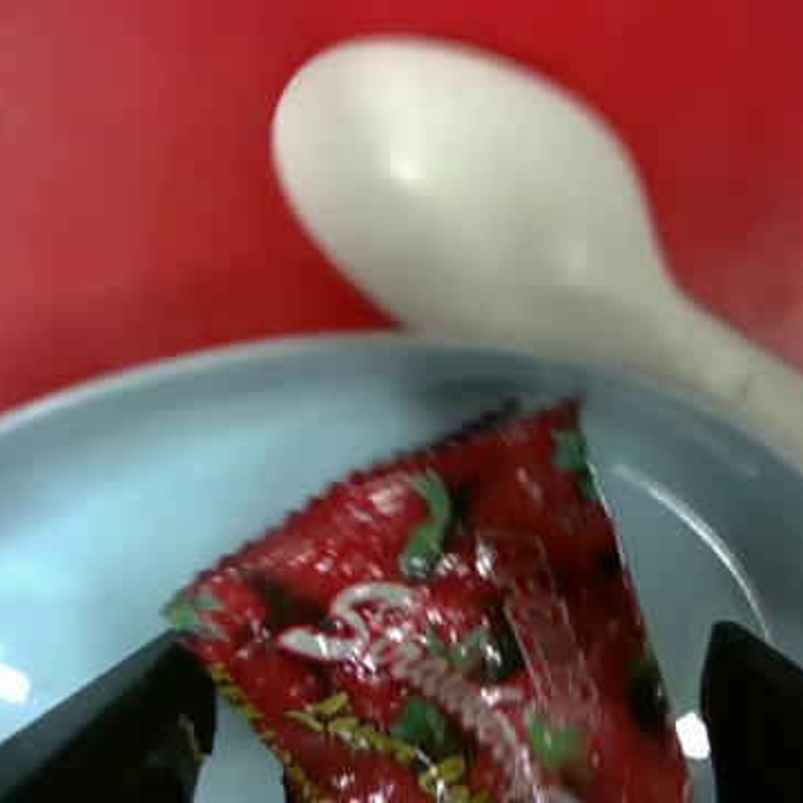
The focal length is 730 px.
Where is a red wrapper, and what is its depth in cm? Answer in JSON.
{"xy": [413, 634], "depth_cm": 8.7}
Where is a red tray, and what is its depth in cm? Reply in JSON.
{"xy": [23, 233], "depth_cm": 8.3}
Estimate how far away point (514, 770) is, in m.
0.094
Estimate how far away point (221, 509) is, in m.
0.097
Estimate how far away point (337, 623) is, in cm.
8.4
